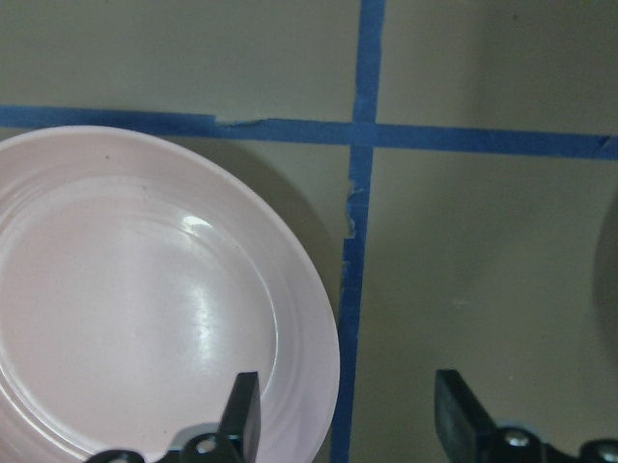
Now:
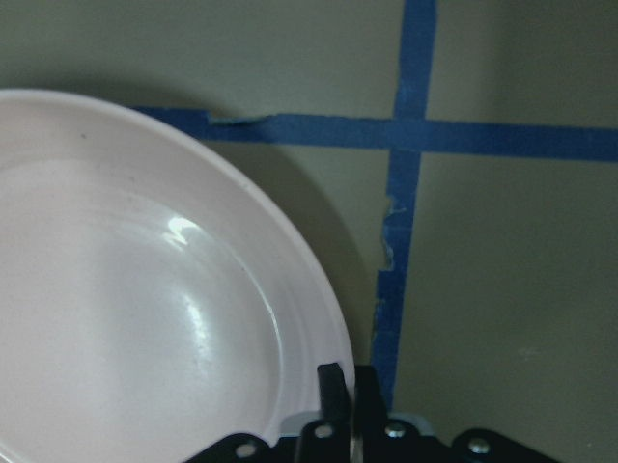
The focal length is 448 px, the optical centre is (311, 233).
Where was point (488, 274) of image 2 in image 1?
[426, 240]
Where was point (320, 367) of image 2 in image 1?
moved
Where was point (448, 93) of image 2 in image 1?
[391, 104]
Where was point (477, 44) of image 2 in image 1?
[410, 69]
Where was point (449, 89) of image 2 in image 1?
[392, 101]
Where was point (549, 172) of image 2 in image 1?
[466, 161]
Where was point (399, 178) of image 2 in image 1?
[358, 167]
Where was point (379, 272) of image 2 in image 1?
[345, 240]
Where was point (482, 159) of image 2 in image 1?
[417, 152]
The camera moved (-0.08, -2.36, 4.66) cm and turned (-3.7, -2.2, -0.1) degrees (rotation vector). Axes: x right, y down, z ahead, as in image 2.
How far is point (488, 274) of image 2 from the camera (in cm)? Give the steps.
Match in image 1: (426, 240)
Lens distortion: small
Without the rotation = (426, 240) rotated by (3.7, 2.2, 0.1) degrees = (445, 211)
Parallax in y = 211 - 274 = -63 px
Pixels from centre = 211 - 233 = -22 px
Depth = (focal length · move down - pixels from centre · move ahead) / parallax = (448 · (-2.36) - (-22) · 4.66) / (-63) = (-1057.28 - (-102.52)) / (-63) = -954.76 / (-63) = 15.2 cm
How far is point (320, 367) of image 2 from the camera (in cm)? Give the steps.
Match in image 1: it moved, so can't triangulate
Depth by eye ≈ 15.6 cm
